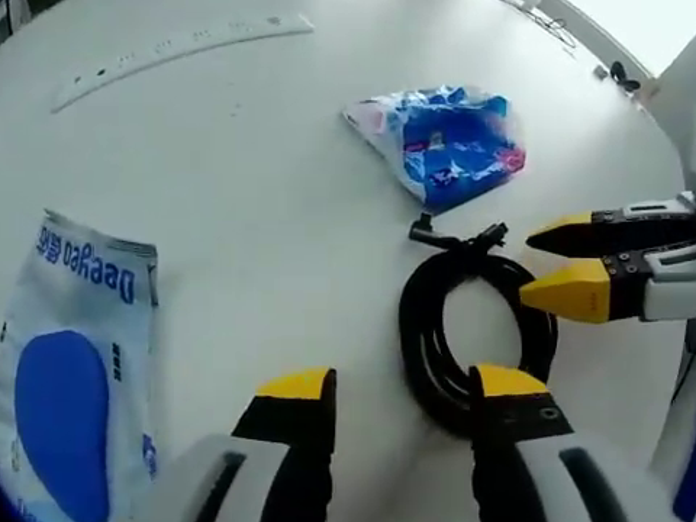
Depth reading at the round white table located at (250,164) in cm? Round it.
The round white table located at (250,164) sits about 17 centimeters away.
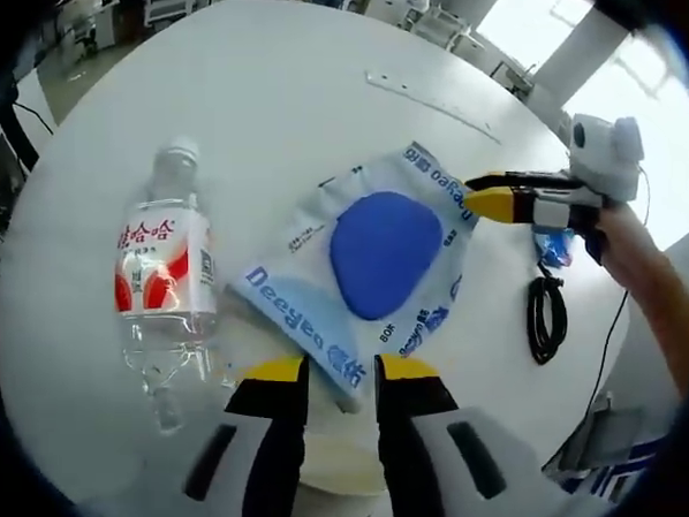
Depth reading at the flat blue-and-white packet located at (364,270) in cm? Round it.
The flat blue-and-white packet located at (364,270) sits about 16 centimeters away.
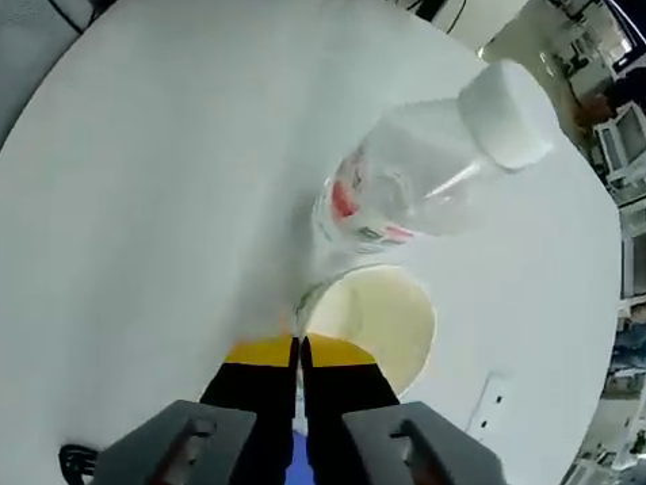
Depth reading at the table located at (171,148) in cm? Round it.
The table located at (171,148) sits about 19 centimeters away.
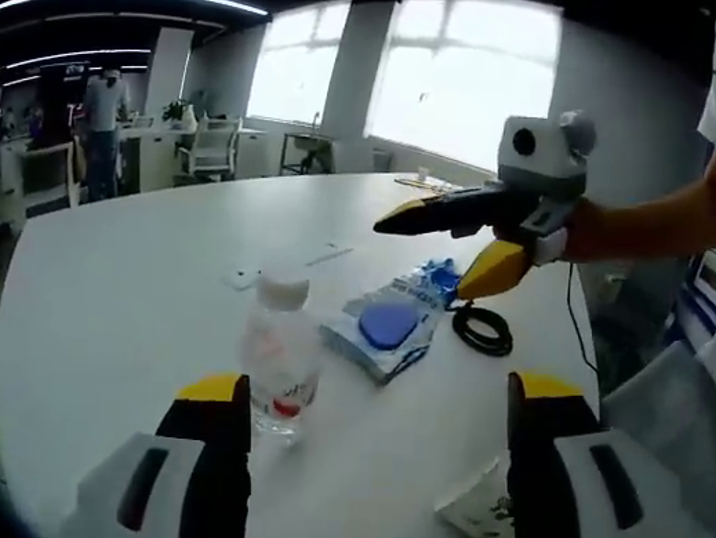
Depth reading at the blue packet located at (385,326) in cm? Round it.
The blue packet located at (385,326) sits about 40 centimeters away.
